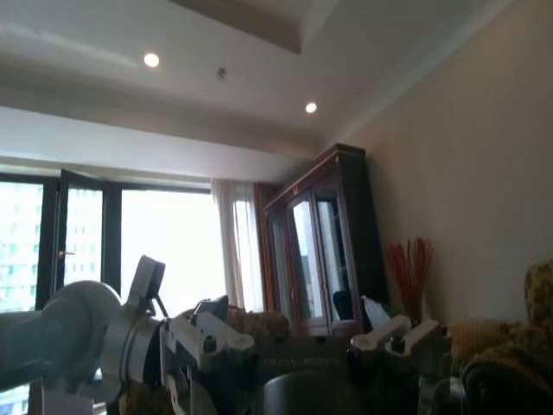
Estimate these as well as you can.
**what depth is point (392,214) at
(Unit: m) Return JSON.**
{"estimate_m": 2.77}

**What is the depth value of point (239,29), in m? Return JSON.**
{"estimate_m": 2.15}

**Need depth of point (175,272) from the camera. (Unit: m) Return JSON.**
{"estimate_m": 3.70}

**Relative to the camera, is point (328,28) nearer than point (296,254)? Return JSON.**
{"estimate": true}

**What's the 3D distance point (239,29) to point (392,214), in m? Return JSON.**
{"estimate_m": 1.88}

**Which is closer to where the photo was taken from, point (346,122) or point (327,31)? Return JSON.**
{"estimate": "point (327,31)"}

**Work out how far point (327,31) is from point (328,28). (Unit: m) Return JSON.**
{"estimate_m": 0.03}

